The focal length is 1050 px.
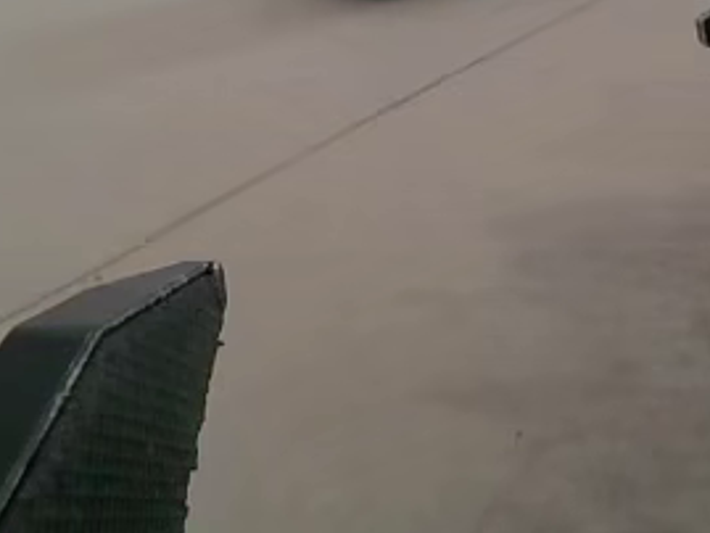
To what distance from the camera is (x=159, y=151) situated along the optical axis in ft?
1.21

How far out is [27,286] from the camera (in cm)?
30.2

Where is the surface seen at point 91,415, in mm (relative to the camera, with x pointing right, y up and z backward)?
(-18, -11, -77)

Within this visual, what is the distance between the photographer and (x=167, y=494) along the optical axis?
0.09 m

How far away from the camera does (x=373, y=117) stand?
1.219 ft

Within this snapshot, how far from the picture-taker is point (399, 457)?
0.22 m

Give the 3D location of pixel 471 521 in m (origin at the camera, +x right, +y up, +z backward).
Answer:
(0.023, -0.049, -0.202)

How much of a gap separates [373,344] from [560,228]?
0.07 metres

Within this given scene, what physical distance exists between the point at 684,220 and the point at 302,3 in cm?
26.8

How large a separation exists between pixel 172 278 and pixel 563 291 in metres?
0.18

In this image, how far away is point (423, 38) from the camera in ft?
1.43

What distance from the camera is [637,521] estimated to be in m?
0.20

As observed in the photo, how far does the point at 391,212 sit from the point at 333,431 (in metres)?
0.10

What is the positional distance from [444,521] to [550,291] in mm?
79

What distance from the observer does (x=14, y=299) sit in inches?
11.70

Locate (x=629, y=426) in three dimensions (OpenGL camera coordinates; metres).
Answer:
(0.058, -0.034, -0.217)

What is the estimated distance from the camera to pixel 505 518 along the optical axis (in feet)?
0.66
